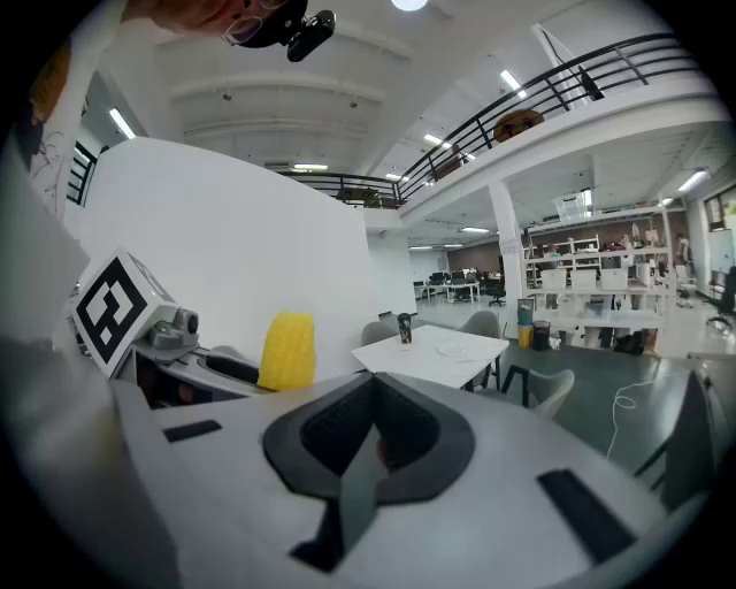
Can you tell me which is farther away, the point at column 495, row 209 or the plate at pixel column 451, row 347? the point at column 495, row 209
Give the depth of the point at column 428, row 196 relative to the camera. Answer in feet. 10.1 ft
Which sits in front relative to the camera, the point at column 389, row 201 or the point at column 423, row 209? the point at column 423, row 209
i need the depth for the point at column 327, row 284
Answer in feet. 5.6 ft
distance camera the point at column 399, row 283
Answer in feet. 17.8 ft
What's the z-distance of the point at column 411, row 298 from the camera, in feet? 18.3 ft
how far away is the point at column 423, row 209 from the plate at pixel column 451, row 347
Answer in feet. 10.6 ft
